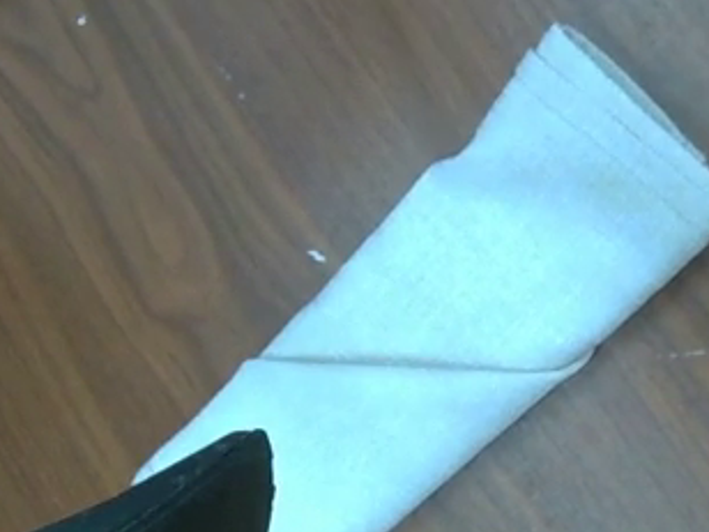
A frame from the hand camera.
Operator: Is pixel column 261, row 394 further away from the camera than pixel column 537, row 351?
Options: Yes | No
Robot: Yes
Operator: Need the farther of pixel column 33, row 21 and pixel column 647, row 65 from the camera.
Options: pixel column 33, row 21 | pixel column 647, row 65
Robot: pixel column 33, row 21
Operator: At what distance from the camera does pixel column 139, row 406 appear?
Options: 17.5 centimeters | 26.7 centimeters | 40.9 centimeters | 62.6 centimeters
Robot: 40.9 centimeters
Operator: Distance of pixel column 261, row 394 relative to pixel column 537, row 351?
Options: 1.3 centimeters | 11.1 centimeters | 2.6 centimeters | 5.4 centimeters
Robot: 11.1 centimeters
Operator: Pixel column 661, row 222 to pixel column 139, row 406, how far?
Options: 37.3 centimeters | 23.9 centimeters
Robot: 23.9 centimeters
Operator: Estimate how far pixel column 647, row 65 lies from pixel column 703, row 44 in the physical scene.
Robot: 2.0 centimeters
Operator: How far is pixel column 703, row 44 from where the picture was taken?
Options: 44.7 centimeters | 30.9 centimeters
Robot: 30.9 centimeters
